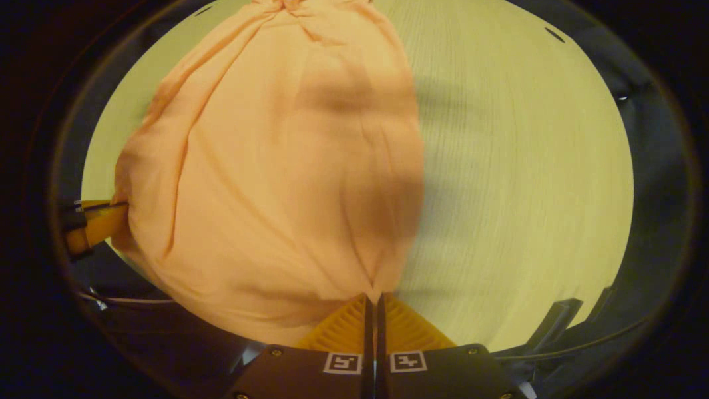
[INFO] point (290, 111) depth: 12.3 cm
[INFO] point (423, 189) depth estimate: 11.9 cm
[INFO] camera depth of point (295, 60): 12.4 cm
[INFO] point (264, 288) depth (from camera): 12.6 cm
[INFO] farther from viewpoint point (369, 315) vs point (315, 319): Point (315, 319)
